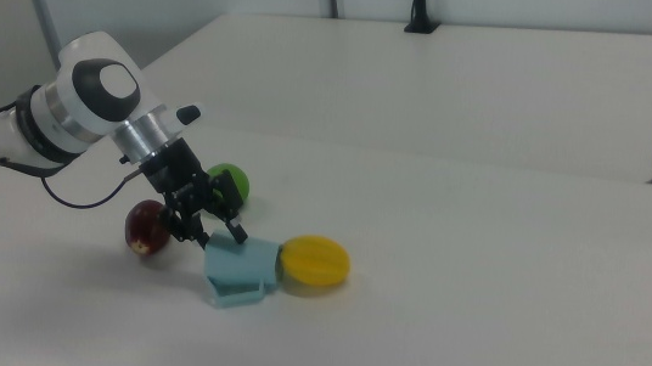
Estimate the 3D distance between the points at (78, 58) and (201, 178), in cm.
22.8
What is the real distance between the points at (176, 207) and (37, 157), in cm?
20.7
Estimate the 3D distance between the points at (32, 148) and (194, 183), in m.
0.220
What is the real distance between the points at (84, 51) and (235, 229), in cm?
31.6
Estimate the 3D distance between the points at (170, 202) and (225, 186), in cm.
9.6
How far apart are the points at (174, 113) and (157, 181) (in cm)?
9.7
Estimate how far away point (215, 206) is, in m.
1.044
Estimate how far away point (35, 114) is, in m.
0.917
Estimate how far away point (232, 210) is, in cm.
103.5
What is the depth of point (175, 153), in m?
1.023
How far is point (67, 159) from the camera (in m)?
0.966
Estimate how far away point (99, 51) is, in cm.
97.6
